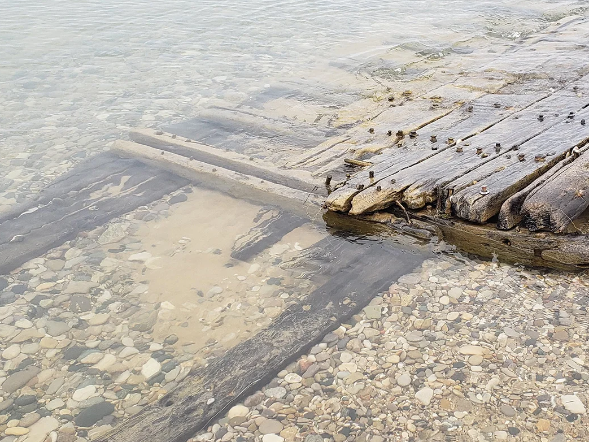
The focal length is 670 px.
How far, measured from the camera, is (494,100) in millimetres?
9716

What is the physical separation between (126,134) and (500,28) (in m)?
9.33

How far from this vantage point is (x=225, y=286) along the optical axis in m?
6.58

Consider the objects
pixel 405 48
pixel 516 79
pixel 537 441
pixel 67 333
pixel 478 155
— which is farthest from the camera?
pixel 405 48

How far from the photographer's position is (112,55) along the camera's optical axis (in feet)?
49.6

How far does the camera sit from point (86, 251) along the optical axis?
7495 mm

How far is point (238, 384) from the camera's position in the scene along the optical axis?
519 cm

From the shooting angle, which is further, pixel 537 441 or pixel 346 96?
pixel 346 96

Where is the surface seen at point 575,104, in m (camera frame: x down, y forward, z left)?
(-1.67, 9.11, -4.02)

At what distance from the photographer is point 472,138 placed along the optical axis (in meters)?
8.06

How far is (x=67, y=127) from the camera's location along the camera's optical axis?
440 inches

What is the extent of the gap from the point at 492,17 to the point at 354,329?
1306cm

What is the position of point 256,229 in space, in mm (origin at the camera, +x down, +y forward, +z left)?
(94, 7421, 405)

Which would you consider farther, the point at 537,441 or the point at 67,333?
the point at 67,333

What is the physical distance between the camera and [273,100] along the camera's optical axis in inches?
458

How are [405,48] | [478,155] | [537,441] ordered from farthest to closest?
[405,48]
[478,155]
[537,441]

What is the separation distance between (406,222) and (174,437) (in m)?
3.18

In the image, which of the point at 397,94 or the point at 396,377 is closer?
the point at 396,377

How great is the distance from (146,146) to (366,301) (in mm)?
4795

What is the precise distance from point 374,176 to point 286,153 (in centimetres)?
232

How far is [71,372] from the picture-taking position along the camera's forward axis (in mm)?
5725

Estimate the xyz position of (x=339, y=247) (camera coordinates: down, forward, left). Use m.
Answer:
(0.28, 6.88, -0.47)

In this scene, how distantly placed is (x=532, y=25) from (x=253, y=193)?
10.7m
